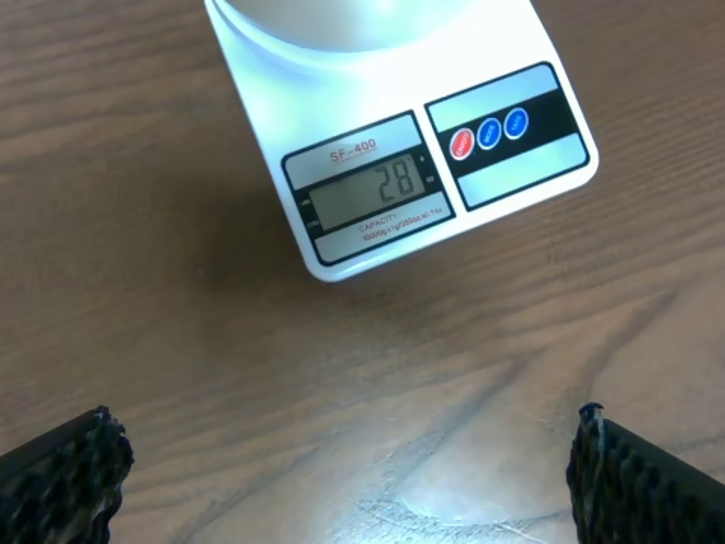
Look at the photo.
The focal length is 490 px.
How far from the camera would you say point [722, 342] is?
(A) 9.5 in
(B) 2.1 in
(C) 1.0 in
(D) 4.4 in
A
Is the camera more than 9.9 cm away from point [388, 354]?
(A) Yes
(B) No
A
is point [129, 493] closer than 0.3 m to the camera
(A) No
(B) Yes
B
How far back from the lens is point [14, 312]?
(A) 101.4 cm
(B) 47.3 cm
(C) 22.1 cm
C
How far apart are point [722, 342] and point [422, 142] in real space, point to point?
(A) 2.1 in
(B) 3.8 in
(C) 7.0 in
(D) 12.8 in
C
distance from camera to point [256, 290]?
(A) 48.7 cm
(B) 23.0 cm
B
